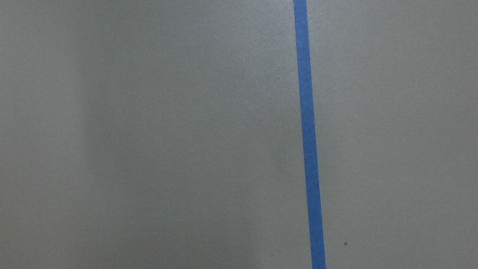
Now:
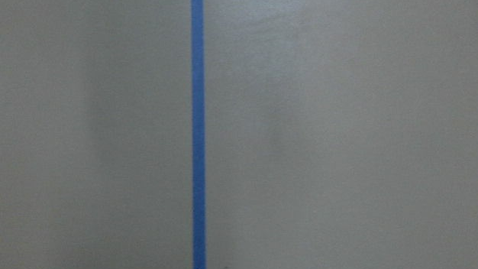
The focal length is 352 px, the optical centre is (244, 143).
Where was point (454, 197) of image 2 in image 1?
out of view
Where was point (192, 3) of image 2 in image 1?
out of view
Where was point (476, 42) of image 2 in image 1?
out of view
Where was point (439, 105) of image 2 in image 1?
out of view
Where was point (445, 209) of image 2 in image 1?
out of view
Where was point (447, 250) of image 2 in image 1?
out of view
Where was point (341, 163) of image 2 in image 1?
out of view
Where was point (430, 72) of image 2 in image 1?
out of view
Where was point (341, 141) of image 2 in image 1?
out of view
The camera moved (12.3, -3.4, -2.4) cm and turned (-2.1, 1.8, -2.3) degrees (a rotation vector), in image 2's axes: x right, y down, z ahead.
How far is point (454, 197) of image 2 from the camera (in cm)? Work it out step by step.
Same point in image 1: out of view, so can't triangulate
Estimated depth ≈ 30.0 cm
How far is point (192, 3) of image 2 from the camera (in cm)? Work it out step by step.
Same point in image 1: out of view, so can't triangulate
Estimated depth ≈ 30.4 cm
